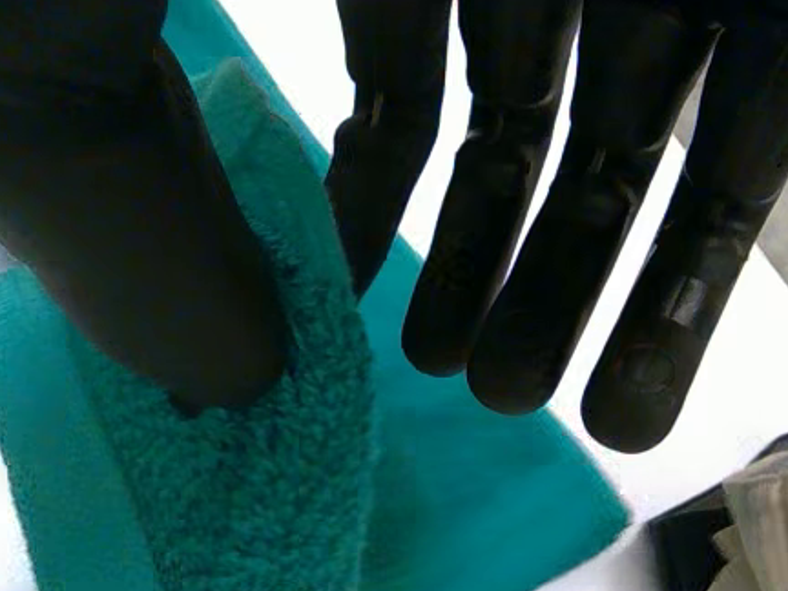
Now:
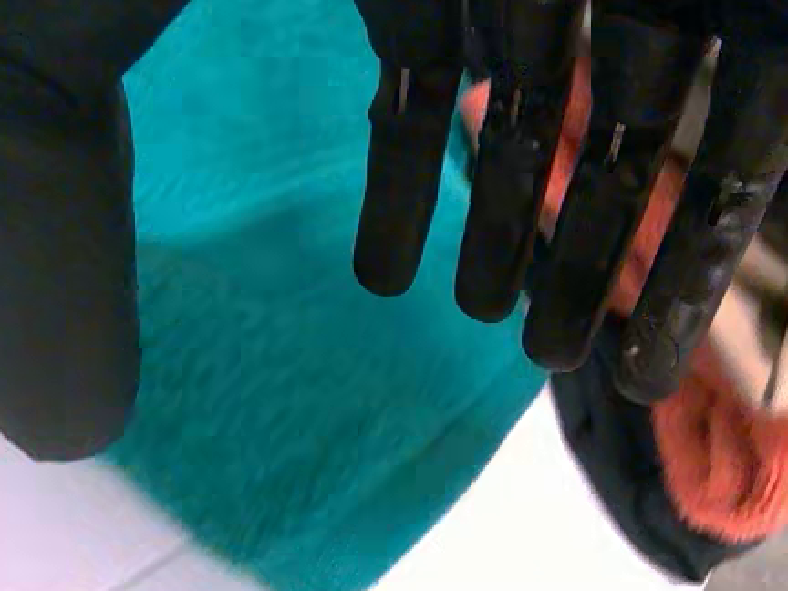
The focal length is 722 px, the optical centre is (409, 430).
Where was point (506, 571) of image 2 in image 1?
out of view
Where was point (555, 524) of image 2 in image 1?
out of view
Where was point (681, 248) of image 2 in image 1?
on the gripper
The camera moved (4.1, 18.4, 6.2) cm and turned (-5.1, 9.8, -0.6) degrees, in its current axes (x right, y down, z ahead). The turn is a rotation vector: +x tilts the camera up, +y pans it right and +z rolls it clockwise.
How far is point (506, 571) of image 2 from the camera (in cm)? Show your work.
Same point in image 1: out of view, so can't triangulate
Estimated depth: about 21.7 cm
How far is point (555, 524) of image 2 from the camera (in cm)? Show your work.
Same point in image 1: out of view, so can't triangulate
Estimated depth: about 24.1 cm
